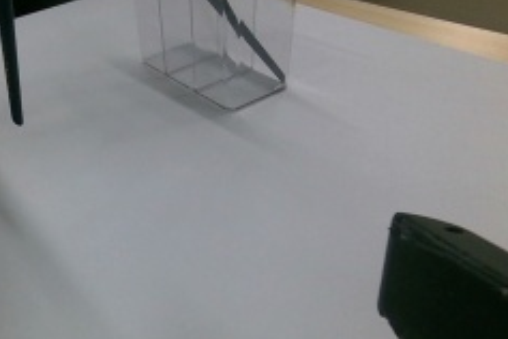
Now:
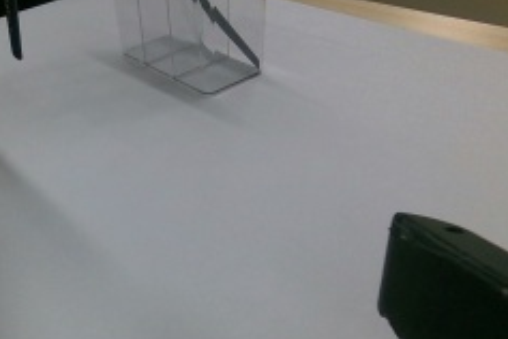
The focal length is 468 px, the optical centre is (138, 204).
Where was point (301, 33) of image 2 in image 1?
[327, 44]
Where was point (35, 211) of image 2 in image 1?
[50, 233]
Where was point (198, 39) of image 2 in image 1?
[221, 49]
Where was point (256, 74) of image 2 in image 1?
[280, 89]
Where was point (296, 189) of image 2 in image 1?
[324, 220]
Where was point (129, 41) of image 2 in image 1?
[149, 50]
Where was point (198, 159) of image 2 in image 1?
[220, 182]
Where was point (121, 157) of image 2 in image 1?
[139, 176]
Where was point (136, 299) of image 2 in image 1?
[154, 336]
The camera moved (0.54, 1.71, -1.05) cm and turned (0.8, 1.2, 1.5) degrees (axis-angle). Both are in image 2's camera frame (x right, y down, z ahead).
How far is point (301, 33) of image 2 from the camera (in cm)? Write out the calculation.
Same point in image 1: (327, 44)
Lens distortion: small
With the camera's turn undone = (327, 44) rotated by (-0.8, -1.2, -1.5) degrees = (311, 48)
Parallax in y = 48 - 33 = 15 px
Pixels from centre = 48 - 204 = -156 px
Depth = (focal length * move down - pixels from centre * move ahead) / parallax = (468 * 1.71 - (-156) * (-1.05)) / 15 = (800.28 - 163.8) / 15 = 636.48 / 15 = 42.4 cm
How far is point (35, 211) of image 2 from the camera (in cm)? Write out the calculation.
Same point in image 1: (50, 233)
Lens distortion: small
With the camera's turn undone = (50, 233) rotated by (-0.8, -1.2, -1.5) degrees = (41, 242)
Parallax in y = 242 - 211 = 31 px
Pixels from centre = 242 - 204 = 38 px
Depth = (focal length * move down - pixels from centre * move ahead) / parallax = (468 * 1.71 - 38 * (-1.05)) / 31 = (800.28 - (-39.9)) / 31 = 840.18 / 31 = 27.1 cm
